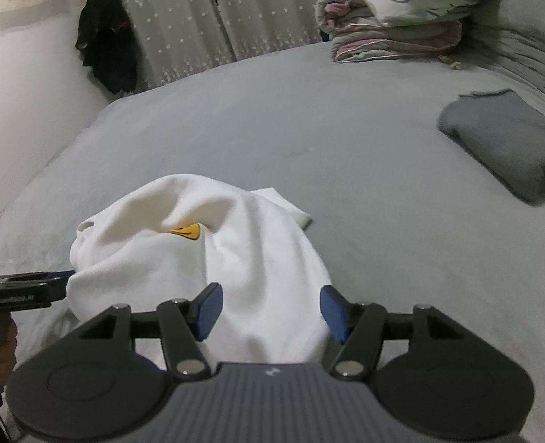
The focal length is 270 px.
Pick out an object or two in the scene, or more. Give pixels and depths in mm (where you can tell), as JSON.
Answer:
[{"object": "black garment", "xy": [108, 44], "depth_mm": 1652}, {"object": "folded grey garment", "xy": [505, 142]}]

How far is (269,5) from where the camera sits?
1.712 meters

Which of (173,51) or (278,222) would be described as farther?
(173,51)

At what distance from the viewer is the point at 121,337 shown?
6.5cm

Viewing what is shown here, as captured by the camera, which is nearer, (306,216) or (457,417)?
(457,417)

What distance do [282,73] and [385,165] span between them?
0.617 m

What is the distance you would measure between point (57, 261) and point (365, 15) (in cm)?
101.1

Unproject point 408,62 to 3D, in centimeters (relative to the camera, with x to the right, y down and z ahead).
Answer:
(39.3, -45.8, 61.1)

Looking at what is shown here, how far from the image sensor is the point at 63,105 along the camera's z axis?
5.291ft

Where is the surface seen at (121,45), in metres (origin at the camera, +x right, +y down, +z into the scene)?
(-1.326, -1.553, 1.741)

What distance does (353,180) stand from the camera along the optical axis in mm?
289

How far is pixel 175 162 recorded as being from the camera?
1.474 ft

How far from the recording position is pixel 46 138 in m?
1.492

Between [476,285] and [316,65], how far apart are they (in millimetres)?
810

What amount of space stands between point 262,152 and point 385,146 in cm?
17.3

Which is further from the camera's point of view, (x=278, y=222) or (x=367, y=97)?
(x=367, y=97)

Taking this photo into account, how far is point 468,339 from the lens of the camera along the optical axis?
0.058 metres

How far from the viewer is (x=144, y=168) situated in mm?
476
